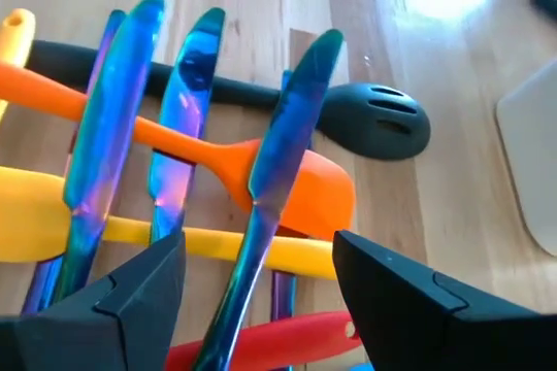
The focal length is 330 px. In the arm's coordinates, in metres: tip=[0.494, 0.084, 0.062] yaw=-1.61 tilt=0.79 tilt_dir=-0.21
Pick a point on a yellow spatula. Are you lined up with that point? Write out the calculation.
Yellow spatula: at (10, 230)
Going straight down, the gripper lands at: (247, 258)
Error right in the picture ≈ -0.093 m
Error up in the picture ≈ 0.008 m
Picture right, in the arm's axes = (cos(yaw), sin(yaw)) = (cos(-1.61), sin(-1.61)) = (-0.039, -0.999)
Picture up, in the arm's axes = (-sin(yaw), cos(yaw)) = (0.999, -0.039)
Move = error right × picture right + error up × picture up = -0.093 × (-0.039, -0.999) + 0.008 × (0.999, -0.039) = (0.012, 0.093) m
Target = tip + move = (0.494, 0.084) + (0.012, 0.093) = (0.506, 0.177) m
Length of the move = √(0.012² + 0.093²) = 0.094 m
Lined up (within 0.02 m)? 0.094 ≥ 0.02, so no
